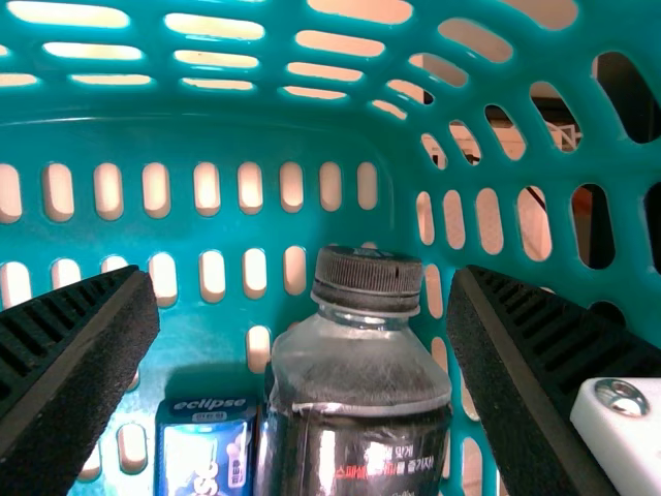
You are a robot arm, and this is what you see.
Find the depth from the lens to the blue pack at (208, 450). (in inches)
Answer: Approximately 6.1 inches
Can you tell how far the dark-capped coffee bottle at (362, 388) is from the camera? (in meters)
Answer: Approximately 0.129 meters
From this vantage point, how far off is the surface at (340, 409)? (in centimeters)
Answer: Approximately 12.5 centimeters
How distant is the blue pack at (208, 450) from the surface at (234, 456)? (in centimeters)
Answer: Approximately 1.1 centimeters
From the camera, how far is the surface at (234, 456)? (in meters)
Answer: Approximately 0.159 meters
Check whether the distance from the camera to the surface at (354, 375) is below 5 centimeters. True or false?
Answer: False
